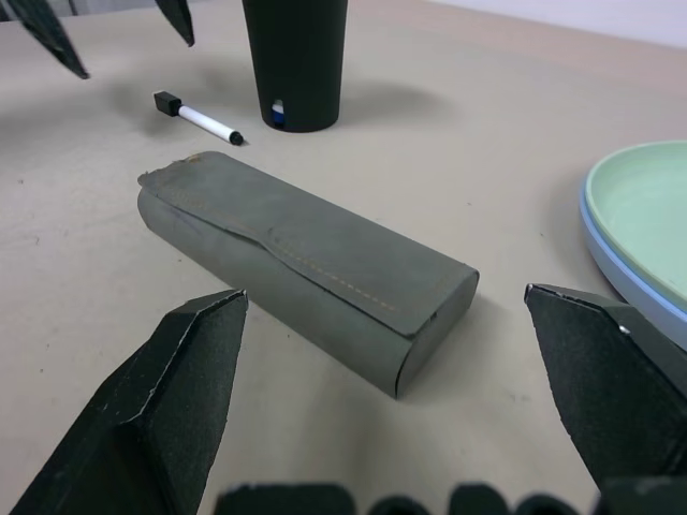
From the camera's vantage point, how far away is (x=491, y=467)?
12.7 centimetres

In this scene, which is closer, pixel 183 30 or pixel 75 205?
pixel 75 205

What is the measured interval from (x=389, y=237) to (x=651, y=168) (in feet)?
0.550

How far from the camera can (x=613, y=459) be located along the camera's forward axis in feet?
0.234

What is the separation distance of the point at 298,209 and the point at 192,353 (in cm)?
11.2

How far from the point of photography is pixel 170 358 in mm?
68

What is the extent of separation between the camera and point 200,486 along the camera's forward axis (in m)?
0.075

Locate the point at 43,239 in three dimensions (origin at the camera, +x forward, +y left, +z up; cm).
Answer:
(21.3, 15.0, 0.8)

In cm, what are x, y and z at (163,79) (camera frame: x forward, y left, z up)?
(38.4, 15.9, 16.1)

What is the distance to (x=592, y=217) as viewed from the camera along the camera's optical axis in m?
0.180

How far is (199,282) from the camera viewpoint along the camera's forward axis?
0.188 metres

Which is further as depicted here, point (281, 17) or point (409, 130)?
point (409, 130)

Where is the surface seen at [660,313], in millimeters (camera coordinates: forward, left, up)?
(148, -114, -21)

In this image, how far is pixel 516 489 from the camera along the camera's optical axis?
0.121 metres

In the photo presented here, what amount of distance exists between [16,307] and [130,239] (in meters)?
0.057

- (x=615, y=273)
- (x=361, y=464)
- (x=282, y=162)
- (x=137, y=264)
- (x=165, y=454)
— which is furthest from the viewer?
(x=282, y=162)

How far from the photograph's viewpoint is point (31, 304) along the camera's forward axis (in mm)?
181

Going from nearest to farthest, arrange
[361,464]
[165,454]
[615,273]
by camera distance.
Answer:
[165,454], [361,464], [615,273]

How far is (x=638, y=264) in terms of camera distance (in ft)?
0.504

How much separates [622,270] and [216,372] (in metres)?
0.152

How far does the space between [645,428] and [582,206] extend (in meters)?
0.151

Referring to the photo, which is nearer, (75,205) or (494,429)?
(494,429)

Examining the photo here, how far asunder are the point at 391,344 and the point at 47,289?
158 millimetres
